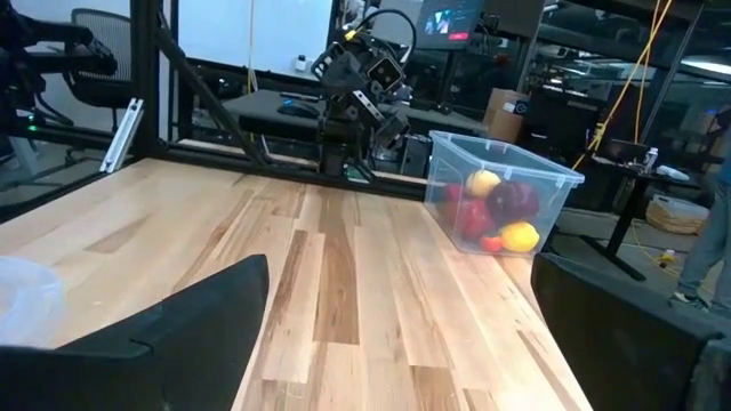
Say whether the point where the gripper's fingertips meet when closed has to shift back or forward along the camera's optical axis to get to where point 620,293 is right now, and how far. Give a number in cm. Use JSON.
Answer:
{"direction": "back", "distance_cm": 3.2}

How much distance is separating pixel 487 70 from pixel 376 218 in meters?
2.794

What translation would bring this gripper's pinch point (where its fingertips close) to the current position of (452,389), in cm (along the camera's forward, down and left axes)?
(20.4, 13.7, -5.7)

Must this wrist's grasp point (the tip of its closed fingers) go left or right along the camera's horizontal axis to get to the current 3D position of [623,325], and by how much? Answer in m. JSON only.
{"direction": "right", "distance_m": 0.040}

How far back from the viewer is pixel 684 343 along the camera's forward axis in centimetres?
6.1

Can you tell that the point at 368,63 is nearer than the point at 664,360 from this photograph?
No

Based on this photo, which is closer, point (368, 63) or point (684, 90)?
point (368, 63)

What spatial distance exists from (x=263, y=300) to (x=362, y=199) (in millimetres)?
633

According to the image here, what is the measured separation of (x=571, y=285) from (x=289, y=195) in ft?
2.015

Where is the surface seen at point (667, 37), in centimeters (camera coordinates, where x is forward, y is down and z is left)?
(335.1, -154.3, -268.9)

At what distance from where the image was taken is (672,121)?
3544 millimetres

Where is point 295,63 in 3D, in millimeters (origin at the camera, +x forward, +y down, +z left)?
(3057, -1180, 641)

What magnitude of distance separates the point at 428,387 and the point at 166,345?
11.51 inches

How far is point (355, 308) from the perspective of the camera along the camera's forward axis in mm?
395

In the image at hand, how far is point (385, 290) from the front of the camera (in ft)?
1.443

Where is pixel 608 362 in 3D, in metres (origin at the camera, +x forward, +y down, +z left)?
(0.078, 0.033, -0.050)

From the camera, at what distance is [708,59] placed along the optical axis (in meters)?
3.434

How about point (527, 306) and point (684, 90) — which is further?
point (684, 90)

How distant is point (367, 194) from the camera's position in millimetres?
761

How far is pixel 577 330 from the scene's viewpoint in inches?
3.44

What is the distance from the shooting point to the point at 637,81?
3297 millimetres

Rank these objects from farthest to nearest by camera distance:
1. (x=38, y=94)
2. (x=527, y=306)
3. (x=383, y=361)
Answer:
(x=38, y=94), (x=527, y=306), (x=383, y=361)

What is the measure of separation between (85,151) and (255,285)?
2.536ft

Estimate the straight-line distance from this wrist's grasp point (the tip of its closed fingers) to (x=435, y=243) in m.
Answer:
0.496

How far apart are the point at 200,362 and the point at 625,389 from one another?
85mm

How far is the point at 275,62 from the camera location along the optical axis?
303.3 cm

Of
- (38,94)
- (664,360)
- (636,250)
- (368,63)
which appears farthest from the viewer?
(636,250)
